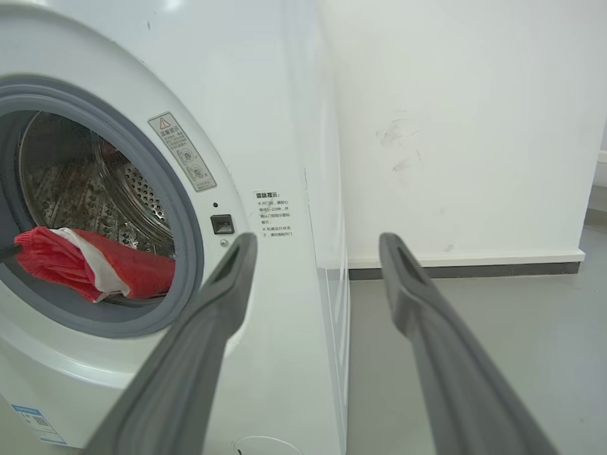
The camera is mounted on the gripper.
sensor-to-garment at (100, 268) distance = 41 cm
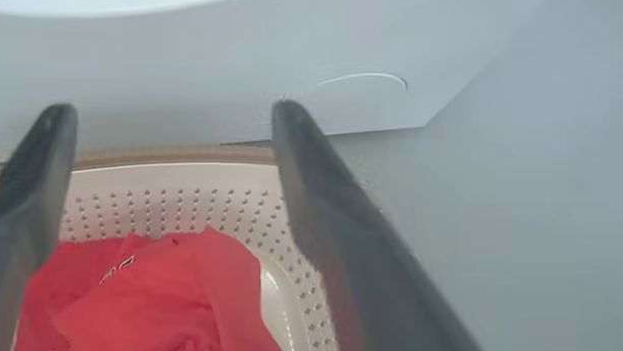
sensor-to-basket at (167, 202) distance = 38 cm
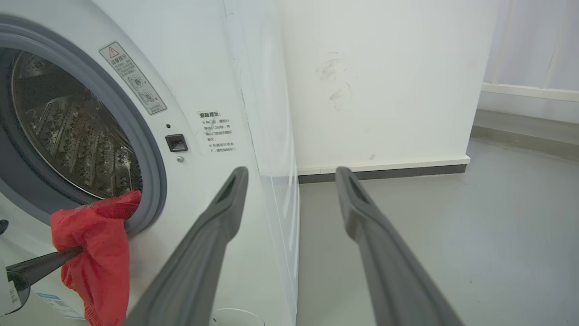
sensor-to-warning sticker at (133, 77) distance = 24 cm
